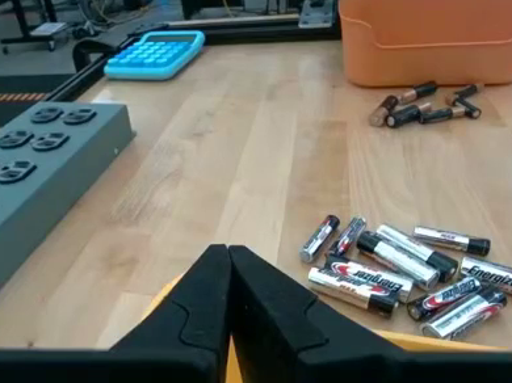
In a list sorted by increasing x-coordinate, would an object exactly at the image centre come after or before the silver cylindrical battery located at (372, 244)?

Before

Which side of the gripper, from the camera's view, would an incorrect description put the silver cylindrical battery located at (372, 244) on, left or right?

Left

